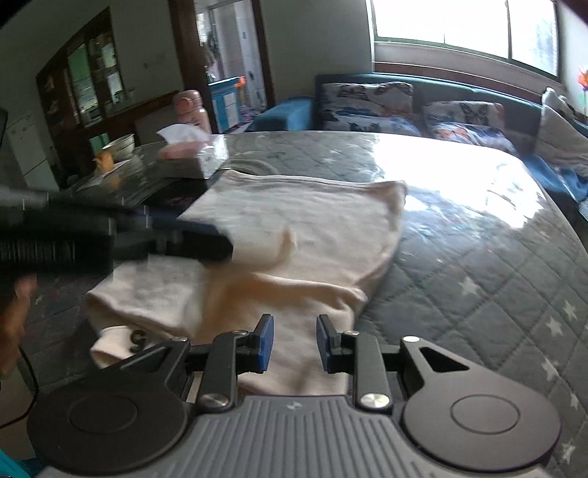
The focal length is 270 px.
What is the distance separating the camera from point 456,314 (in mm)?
188

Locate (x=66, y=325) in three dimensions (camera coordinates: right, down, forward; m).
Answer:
(-0.258, 0.080, 0.219)

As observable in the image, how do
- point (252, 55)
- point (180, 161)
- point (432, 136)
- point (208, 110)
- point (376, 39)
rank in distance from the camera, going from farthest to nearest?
point (252, 55), point (208, 110), point (376, 39), point (432, 136), point (180, 161)

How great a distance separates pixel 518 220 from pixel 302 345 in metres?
0.33

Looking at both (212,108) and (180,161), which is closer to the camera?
(180,161)

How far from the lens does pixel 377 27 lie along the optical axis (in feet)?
5.82

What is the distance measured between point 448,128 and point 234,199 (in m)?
1.53

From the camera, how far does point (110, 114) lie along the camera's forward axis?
80.53 inches

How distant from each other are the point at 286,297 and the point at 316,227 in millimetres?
125

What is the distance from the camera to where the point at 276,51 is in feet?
5.36

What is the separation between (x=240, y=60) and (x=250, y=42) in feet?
1.24

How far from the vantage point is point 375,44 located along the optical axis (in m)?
1.79

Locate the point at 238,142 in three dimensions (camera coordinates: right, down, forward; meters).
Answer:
(-0.130, -0.261, 0.587)

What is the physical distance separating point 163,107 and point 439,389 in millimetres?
2771

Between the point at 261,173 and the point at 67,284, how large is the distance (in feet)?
1.14

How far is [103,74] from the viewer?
2112 millimetres

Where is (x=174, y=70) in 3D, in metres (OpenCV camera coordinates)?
(-1.104, -1.689, 1.896)

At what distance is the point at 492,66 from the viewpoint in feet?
4.86

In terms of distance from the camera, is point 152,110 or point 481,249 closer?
point 481,249

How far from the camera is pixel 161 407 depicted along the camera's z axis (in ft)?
0.16

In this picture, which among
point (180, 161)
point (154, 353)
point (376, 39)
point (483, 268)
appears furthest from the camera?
point (376, 39)

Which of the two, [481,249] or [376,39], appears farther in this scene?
[376,39]

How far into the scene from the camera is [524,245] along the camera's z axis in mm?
231
